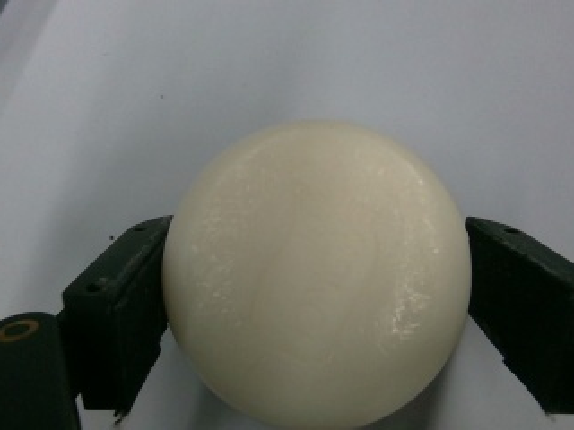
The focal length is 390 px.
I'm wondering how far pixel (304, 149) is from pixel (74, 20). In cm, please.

That's roughly 10.5 cm.

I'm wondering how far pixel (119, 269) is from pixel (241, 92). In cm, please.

That's roughly 7.4 cm.

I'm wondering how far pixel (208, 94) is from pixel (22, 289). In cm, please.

That's roughly 8.3 cm.

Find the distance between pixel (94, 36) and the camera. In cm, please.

The camera is 12.9 cm from pixel (94, 36).

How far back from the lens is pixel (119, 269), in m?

0.071 m, roughly.

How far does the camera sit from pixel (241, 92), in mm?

Looks like 123 mm.

